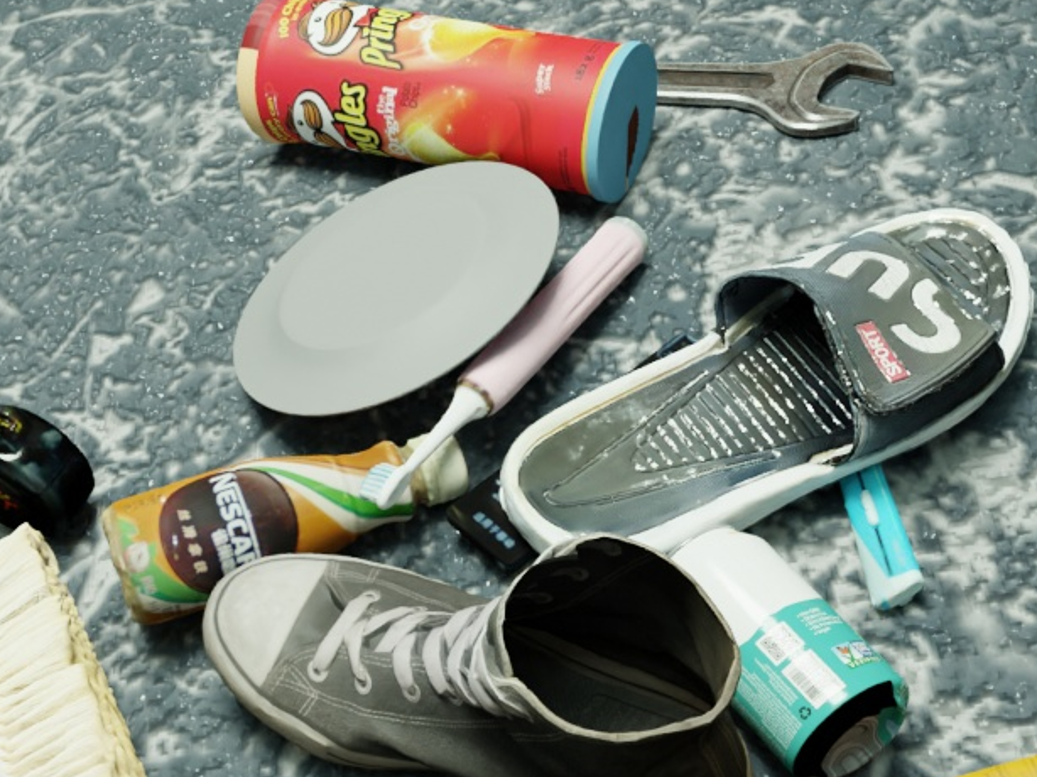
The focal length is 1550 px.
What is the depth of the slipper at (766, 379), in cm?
66.7
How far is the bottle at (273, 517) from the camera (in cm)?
71.2
